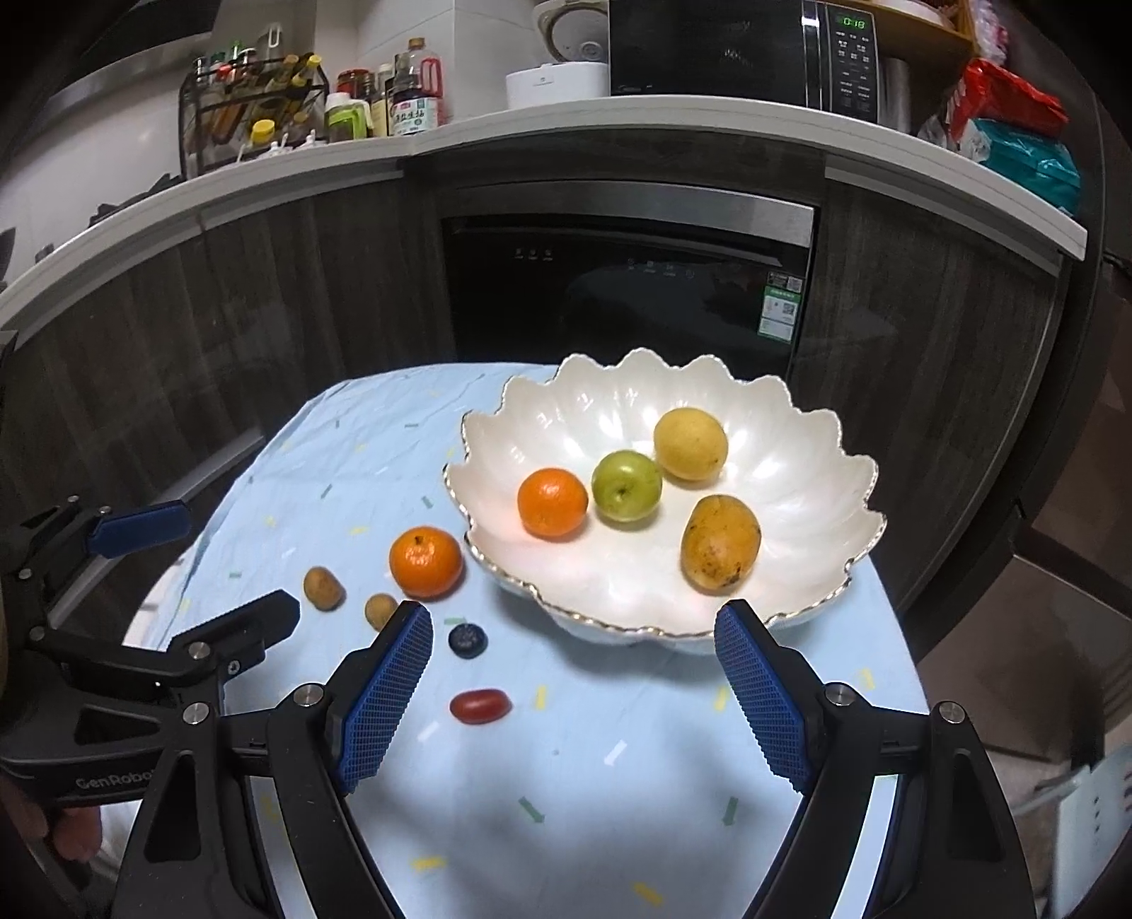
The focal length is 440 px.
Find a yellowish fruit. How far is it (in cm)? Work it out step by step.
Location: (690, 442)
Opposite edges: (691, 407), (691, 481)
Apparent span = 481 − 407 = 74 px
Real span ≈ 5.5 cm
Depth = focal length × real span / apparent span = 440 × 5.5 / 74 = 32.7 cm
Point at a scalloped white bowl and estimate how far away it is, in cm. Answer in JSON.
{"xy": [610, 585], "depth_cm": 25.9}
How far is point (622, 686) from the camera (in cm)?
21.5
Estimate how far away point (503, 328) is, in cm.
70.2
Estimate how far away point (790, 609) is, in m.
0.201
